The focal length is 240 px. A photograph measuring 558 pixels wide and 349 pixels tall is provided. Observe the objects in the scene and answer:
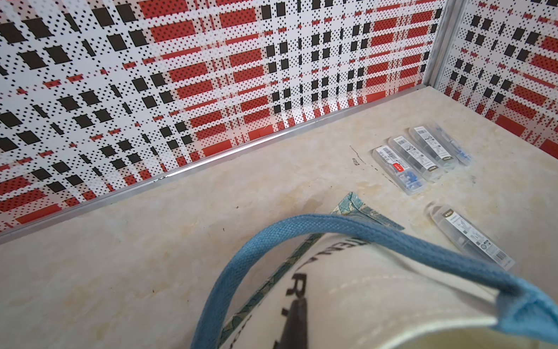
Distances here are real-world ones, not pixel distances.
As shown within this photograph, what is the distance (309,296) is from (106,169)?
588 mm

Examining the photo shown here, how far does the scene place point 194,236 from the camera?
44.4 cm

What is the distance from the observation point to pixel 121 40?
426mm

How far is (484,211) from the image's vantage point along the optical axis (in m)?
0.389

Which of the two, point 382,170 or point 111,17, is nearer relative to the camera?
point 111,17

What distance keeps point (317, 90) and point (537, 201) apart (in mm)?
513

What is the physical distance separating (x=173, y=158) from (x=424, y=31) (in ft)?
2.428

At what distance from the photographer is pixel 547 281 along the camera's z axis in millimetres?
304

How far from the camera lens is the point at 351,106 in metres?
0.700

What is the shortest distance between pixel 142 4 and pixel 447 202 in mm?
608

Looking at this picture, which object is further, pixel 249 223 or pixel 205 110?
pixel 205 110

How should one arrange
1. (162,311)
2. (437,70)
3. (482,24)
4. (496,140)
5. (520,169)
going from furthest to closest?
1. (437,70)
2. (482,24)
3. (496,140)
4. (520,169)
5. (162,311)

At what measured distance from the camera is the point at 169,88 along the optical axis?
1.639ft

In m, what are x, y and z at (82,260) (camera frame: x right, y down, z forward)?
(-0.331, 0.138, 0.444)

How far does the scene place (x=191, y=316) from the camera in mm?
352

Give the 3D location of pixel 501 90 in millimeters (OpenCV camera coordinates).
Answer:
(581, -206, 560)

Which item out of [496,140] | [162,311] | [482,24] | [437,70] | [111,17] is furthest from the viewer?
[437,70]

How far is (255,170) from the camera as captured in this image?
1.757ft

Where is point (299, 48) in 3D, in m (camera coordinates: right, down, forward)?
(0.051, -0.266, 0.544)

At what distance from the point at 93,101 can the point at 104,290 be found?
0.989ft

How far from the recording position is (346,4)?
51.9cm

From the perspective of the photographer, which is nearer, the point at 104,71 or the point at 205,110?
the point at 104,71

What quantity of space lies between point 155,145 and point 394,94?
0.684m
